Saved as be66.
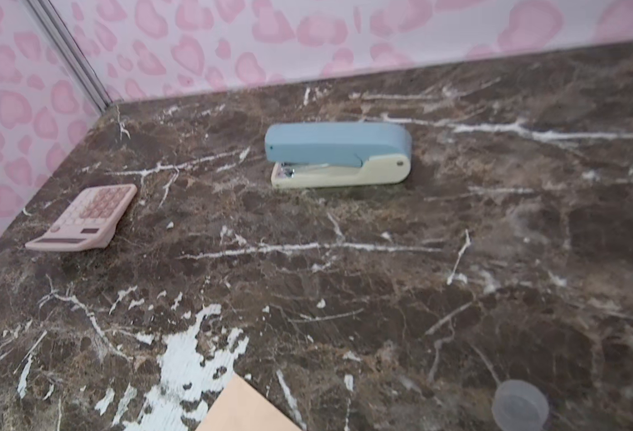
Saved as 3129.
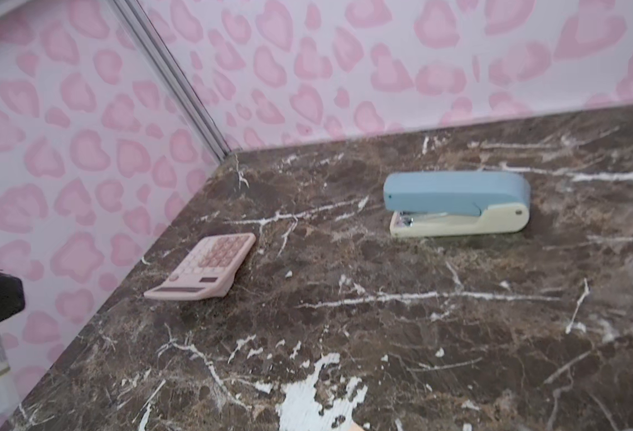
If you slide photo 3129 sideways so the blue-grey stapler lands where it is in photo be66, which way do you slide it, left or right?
Left.
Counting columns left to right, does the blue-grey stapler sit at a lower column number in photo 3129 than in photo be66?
No.
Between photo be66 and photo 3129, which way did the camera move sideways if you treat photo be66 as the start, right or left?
Left.
